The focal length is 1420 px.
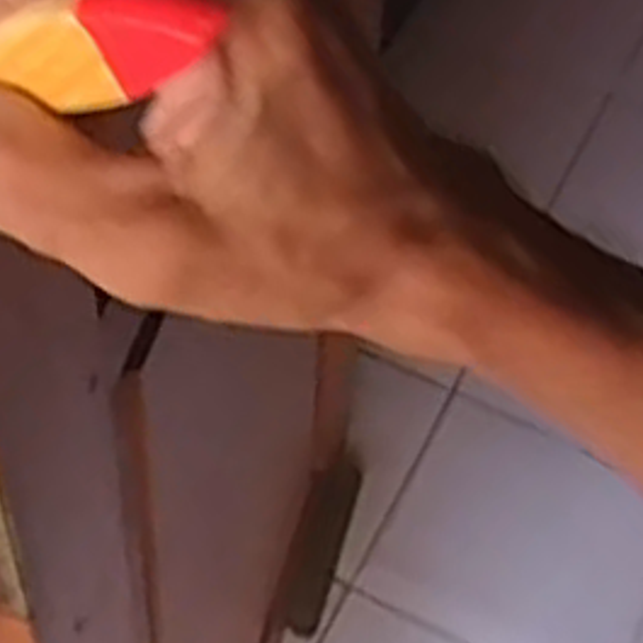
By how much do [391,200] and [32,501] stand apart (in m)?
0.319

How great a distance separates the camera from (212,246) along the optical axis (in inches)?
10.31

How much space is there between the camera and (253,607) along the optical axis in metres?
1.495

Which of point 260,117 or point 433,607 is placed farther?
point 433,607

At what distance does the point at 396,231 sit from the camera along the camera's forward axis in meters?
0.285

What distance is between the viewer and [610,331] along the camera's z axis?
0.319 meters

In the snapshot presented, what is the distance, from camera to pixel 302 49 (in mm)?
245

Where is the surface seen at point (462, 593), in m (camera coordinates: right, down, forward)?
(0.153, 0.298, 1.622)

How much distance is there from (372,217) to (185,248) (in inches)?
1.58

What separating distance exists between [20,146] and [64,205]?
0.043ft

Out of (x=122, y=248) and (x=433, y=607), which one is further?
(x=433, y=607)

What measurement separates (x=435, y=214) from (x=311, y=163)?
3.8cm

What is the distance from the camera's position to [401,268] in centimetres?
28.8

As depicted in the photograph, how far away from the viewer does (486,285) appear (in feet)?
0.978

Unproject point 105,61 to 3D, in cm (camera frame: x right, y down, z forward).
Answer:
(-3.6, -4.4, 23.5)

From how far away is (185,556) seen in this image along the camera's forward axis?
4.692ft

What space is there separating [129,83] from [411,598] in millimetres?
1452

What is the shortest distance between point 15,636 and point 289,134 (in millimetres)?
412

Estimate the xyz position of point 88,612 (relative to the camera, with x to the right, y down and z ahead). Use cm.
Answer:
(-11.4, 14.1, 69.6)

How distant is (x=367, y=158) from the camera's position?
273mm
